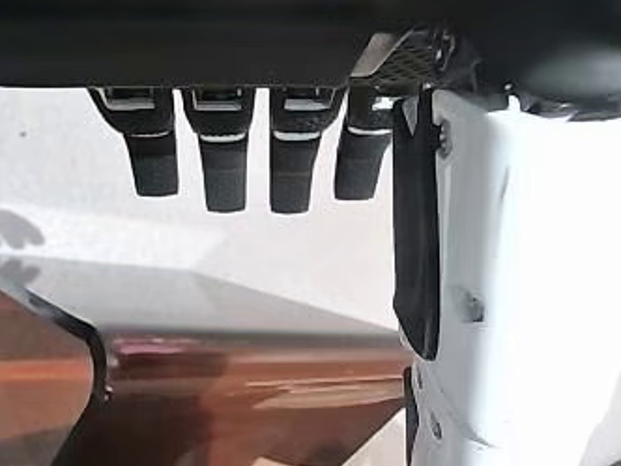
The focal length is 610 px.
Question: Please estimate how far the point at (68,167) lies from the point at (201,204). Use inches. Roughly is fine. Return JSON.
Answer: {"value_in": 7}

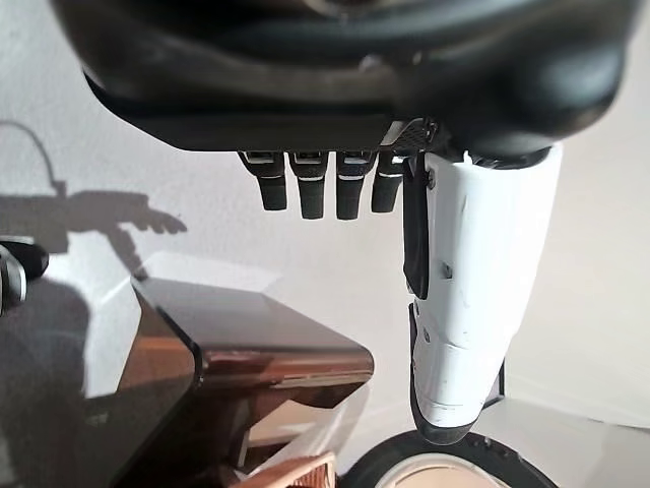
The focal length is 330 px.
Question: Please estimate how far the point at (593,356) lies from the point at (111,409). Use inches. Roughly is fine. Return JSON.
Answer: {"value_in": 64}

